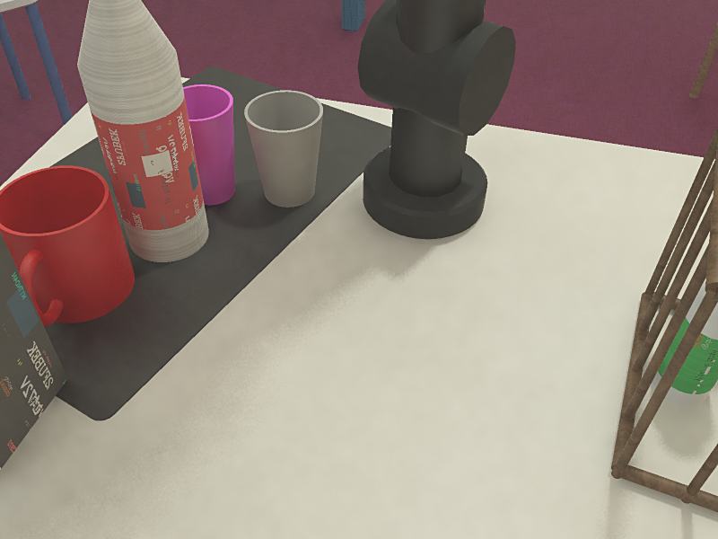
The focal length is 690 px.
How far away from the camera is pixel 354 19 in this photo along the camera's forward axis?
8.197 feet

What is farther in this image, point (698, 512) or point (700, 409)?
point (700, 409)

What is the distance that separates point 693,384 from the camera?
526 millimetres

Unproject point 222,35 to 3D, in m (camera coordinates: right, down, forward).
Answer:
(-0.493, -0.843, 2.496)

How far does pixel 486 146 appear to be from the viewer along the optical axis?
2.611ft

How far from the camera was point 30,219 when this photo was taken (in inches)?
23.64

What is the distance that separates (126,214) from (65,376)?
0.505 ft

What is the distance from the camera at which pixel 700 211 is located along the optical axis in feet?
1.612

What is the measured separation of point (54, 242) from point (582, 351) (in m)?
0.434

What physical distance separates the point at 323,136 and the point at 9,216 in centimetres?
35.6

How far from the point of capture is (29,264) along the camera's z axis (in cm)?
52.2

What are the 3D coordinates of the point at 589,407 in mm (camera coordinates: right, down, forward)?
(180, 108, 543)

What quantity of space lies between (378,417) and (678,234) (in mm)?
285

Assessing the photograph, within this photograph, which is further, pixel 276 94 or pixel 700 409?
pixel 276 94

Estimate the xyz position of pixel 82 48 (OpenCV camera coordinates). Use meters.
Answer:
(-0.210, -0.167, 0.524)

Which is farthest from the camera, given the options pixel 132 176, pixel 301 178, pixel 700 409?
pixel 301 178

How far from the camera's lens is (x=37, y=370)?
0.511 metres

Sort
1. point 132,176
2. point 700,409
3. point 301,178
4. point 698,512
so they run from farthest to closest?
point 301,178
point 132,176
point 700,409
point 698,512

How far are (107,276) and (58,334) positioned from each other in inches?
2.55

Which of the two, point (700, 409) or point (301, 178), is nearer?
point (700, 409)

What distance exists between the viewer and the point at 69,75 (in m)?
2.278

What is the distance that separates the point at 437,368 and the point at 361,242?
0.539 feet

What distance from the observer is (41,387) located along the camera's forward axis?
20.49 inches
